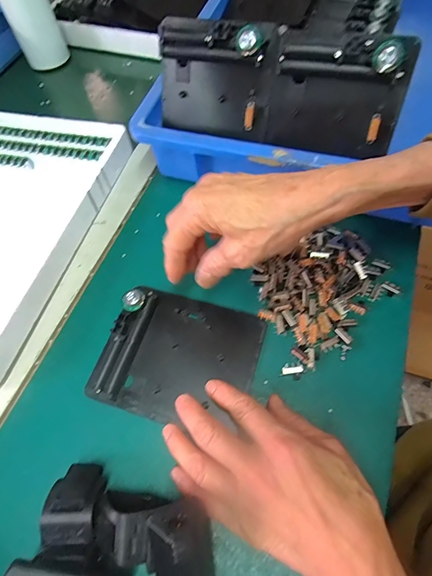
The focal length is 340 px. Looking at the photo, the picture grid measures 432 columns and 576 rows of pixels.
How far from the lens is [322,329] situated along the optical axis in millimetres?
296

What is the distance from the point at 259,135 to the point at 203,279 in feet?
0.55

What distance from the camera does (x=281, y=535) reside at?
0.21 meters

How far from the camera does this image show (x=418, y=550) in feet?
0.97

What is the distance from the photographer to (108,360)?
0.950 ft

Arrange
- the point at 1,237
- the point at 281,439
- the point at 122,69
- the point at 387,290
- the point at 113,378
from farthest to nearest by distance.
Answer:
the point at 122,69 → the point at 1,237 → the point at 387,290 → the point at 113,378 → the point at 281,439

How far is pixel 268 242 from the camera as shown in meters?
0.22

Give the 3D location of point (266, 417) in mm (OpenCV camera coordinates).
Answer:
(35, 89, 237)

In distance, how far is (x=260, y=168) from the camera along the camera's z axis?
32.6 cm

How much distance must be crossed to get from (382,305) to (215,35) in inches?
11.03

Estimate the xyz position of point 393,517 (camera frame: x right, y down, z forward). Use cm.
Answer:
(16.6, 21.5, 32.3)

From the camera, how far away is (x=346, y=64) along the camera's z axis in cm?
27.9

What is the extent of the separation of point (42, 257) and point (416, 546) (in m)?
0.42

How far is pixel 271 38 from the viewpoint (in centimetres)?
29.7

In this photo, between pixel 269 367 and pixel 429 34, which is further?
pixel 429 34

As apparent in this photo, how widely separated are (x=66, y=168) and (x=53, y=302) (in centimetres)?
16.8

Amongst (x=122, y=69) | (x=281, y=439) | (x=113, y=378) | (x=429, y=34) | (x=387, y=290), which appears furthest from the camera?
(x=429, y=34)

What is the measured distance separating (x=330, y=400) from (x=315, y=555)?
4.10 inches

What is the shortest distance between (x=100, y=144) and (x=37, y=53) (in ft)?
0.90

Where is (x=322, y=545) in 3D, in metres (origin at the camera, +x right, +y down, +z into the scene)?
(0.062, 0.150, 0.201)

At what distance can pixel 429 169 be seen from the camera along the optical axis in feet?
0.67

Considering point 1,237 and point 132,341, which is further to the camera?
point 1,237
